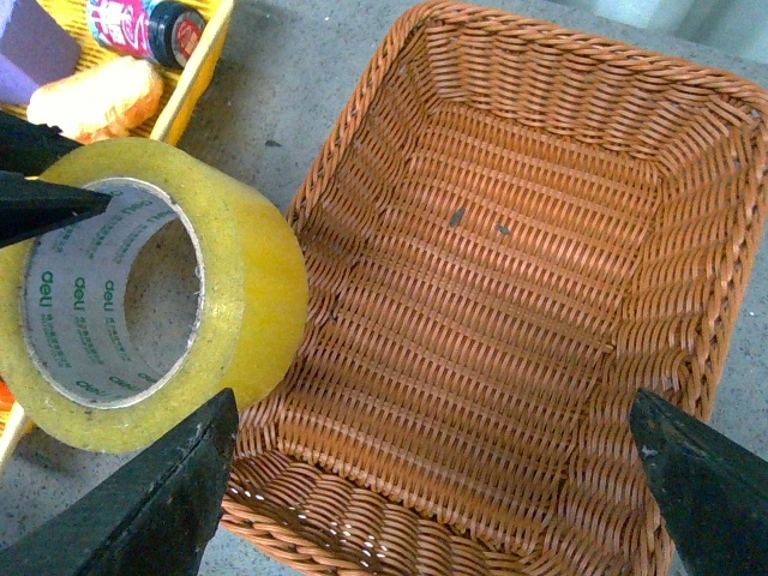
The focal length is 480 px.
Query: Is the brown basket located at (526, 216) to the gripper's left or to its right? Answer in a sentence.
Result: The brown basket located at (526, 216) is positioned to the gripper's right.
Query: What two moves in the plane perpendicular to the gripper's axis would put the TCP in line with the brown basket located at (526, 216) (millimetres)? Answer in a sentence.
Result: Aligning the claw with the brown basket located at (526, 216) in the gripper's frame takes 87 mm to the right and 46 mm down.
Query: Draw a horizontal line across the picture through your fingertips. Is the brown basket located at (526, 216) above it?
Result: Yes.
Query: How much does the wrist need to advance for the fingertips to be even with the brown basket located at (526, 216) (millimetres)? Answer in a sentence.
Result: Moving straight along its axis, the tool tip reaches the level of the brown basket located at (526, 216) after 229 mm.
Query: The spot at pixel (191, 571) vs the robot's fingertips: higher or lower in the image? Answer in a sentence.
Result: In the image, the spot at pixel (191, 571) appears lower than the robot's fingertips.
